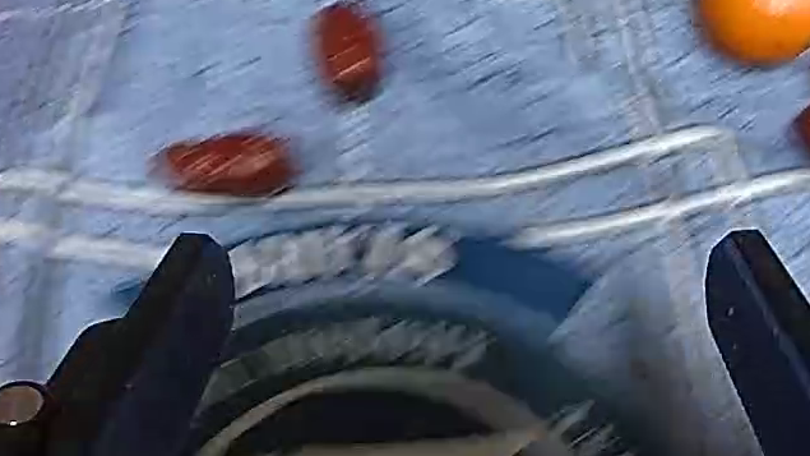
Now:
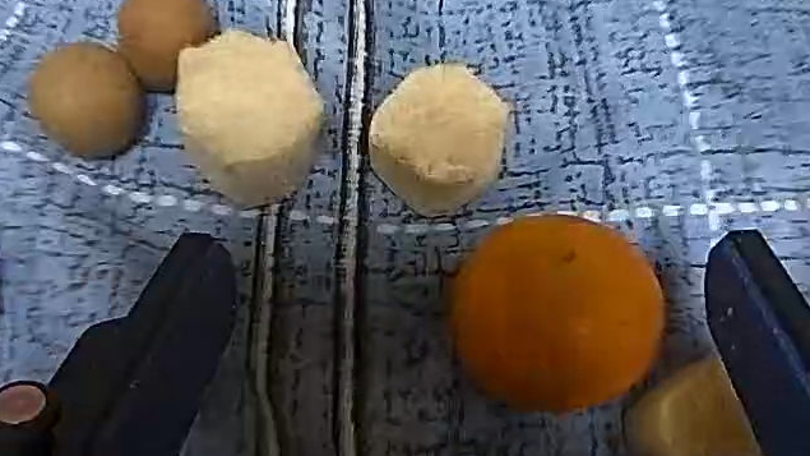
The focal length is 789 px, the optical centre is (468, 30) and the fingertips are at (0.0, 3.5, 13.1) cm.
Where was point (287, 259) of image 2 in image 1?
[586, 10]
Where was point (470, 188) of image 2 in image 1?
out of view
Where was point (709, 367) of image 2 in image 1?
out of view
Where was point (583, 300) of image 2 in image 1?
out of view
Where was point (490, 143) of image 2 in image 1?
out of view
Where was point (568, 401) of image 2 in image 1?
[783, 56]
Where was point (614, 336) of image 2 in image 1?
[805, 8]
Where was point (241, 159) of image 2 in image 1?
out of view
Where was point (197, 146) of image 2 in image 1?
out of view
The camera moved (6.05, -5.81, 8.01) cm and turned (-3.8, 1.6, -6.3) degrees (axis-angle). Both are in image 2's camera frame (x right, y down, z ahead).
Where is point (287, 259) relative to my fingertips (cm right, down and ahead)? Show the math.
Match in image 1: (586, 10)
Lens distortion: small
With the camera's turn undone = (586, 10) rotated by (3.8, -1.6, 6.3) degrees = (568, -30)
Disparity in y = -30 - 259 = -289 px
Pixels from centre = -30 - 30 = -60 px
Depth = (focal length × move down - pixels from centre × move ahead) / disparity = (789 × (-5.81) - (-60) × 8.01) / (-289) = (-4584.09 - (-480.6)) / (-289) = -4103.49 / (-289) = 14.2 cm
Right of the camera ≈ -3.4 cm
Down from the camera ≈ 4.3 cm
From the fingertips = (right, down, depth) - fingertips = (-3.4, 4.3, 14.2) - (0.0, 3.5, 13.1) = (-3.4, 0.8, 1.1) cm
Between the fingers? maybe
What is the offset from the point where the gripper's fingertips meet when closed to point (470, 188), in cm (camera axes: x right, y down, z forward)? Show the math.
Match in image 1: out of view, so can't triangulate
Estimated depth ≈ 14.2 cm
Right of the camera = (x - centre x) × depth / focal length = (470 - 468) × 14.2 / 789 = 0.0 cm
Down from the camera = (y - centre y) × depth / focal length = (188 - 30) × 14.2 / 789 = 2.8 cm
From the fingertips = (right, down, depth) - fingertips = (0.0, 2.8, 14.2) - (0.0, 3.5, 13.1) = (0.0, -0.7, 1.1) cm
Between the fingers? maybe
